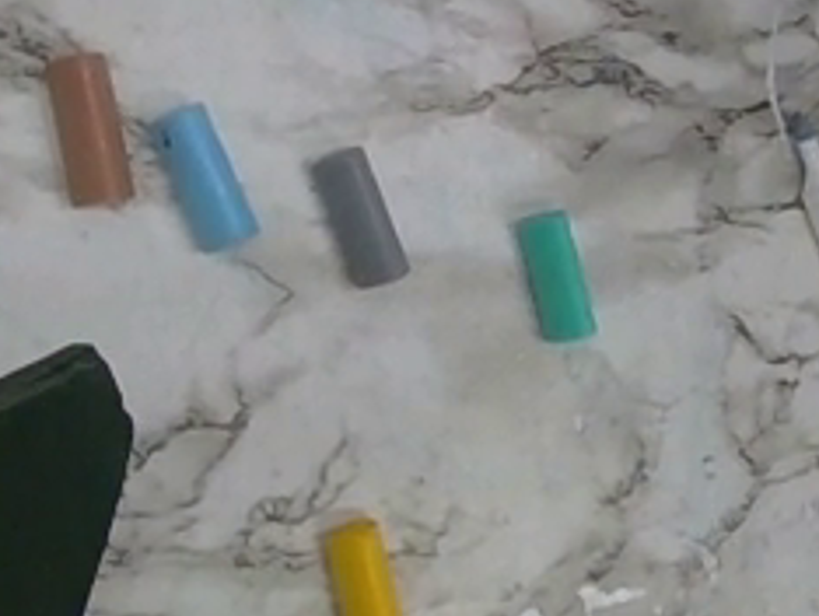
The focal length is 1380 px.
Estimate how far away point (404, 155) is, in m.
0.316
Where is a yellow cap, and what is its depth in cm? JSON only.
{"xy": [355, 558], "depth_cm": 30.4}
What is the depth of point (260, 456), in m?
0.299
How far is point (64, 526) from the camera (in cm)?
13.2
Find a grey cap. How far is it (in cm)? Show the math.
Location: (348, 190)
Endpoints: (335, 151), (384, 286)
Apparent span = sqrt((384 - 335)^2 + (286 - 151)^2) = 144 px
True span ≈ 3.2 cm
Depth = focal length * true span / apparent span = 1380 * 3.2 / 144 = 30.7 cm
